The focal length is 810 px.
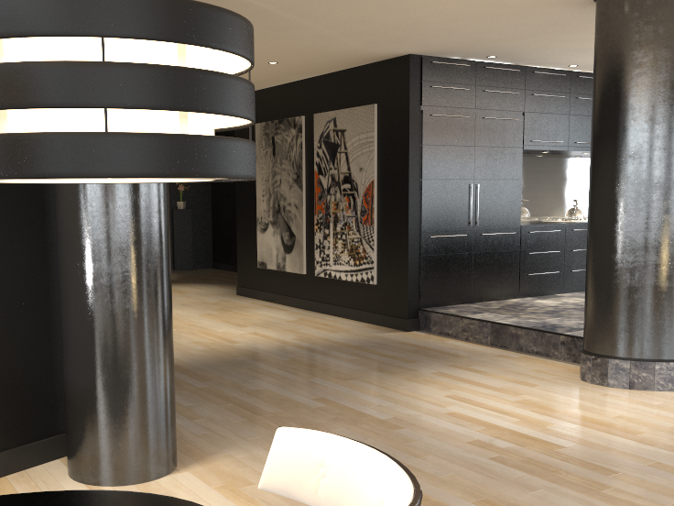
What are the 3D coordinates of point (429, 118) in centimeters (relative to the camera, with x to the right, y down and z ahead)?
(91, -133, 819)

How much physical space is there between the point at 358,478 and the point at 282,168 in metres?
8.41

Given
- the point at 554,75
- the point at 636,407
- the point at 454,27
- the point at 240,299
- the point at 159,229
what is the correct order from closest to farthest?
the point at 159,229 < the point at 636,407 < the point at 454,27 < the point at 554,75 < the point at 240,299

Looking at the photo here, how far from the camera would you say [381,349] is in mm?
7269

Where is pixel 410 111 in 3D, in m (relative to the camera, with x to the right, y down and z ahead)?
(0.72, -1.38, 8.08)

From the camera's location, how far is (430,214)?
27.2ft

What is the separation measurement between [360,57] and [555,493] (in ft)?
17.9

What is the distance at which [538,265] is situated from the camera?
9.21 meters

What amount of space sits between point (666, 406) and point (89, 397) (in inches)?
145

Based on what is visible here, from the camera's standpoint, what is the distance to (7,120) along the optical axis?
4.04ft

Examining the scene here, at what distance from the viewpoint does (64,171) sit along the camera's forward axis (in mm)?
1141

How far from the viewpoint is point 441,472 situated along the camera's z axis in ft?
13.2

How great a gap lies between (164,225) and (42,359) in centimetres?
100

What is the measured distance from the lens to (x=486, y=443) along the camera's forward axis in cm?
452

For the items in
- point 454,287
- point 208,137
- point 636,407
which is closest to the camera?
point 208,137

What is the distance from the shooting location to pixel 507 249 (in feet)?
29.3

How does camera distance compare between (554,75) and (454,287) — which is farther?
(554,75)

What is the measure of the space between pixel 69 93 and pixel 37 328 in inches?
128

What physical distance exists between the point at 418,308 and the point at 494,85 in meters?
2.47

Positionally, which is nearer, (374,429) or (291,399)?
(374,429)

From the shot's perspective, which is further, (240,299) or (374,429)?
(240,299)

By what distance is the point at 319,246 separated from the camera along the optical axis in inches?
372

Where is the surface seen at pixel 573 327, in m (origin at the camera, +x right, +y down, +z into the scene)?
(2.05, 0.65, 7.11)
